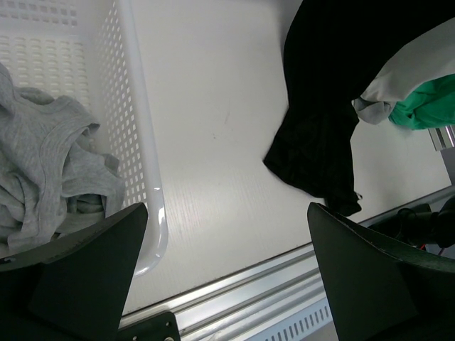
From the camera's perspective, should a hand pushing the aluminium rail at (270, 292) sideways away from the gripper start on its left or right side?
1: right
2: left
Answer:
2
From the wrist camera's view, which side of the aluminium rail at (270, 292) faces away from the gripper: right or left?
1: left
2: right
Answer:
2
